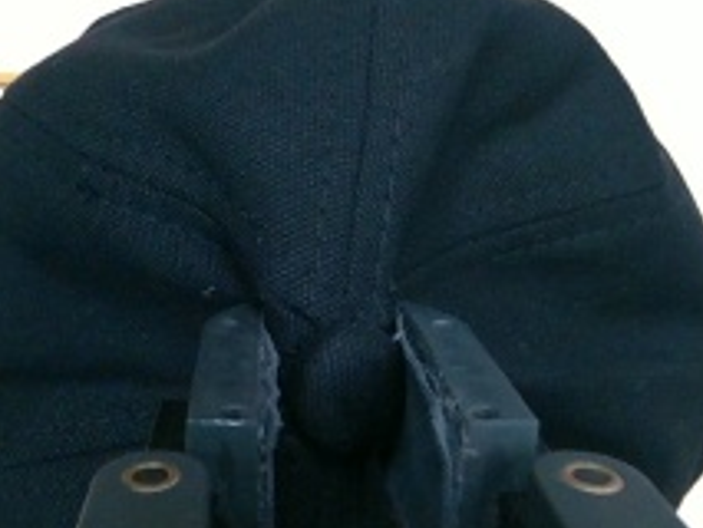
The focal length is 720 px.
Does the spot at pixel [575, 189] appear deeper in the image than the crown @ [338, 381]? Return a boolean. true
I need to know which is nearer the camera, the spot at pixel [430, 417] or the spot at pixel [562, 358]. The closer one is the spot at pixel [430, 417].
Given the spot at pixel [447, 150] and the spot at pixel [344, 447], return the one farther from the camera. I think the spot at pixel [447, 150].
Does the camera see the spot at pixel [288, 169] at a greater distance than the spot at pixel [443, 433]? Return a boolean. true
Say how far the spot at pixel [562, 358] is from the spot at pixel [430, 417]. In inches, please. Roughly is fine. Around 2 inches, point to point.
